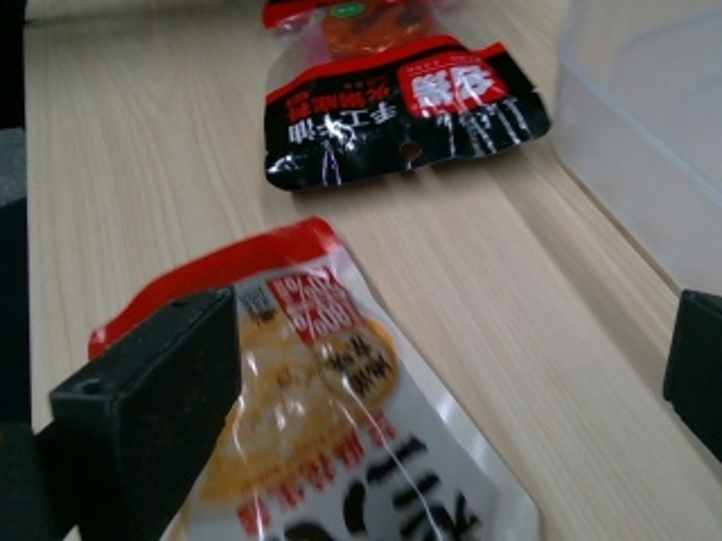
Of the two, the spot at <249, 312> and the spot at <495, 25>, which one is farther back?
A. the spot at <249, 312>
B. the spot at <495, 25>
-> B
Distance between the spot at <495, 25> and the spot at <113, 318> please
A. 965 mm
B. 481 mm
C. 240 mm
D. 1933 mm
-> C
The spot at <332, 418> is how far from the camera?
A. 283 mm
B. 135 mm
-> B
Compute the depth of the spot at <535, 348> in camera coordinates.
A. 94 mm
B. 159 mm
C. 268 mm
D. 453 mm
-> B
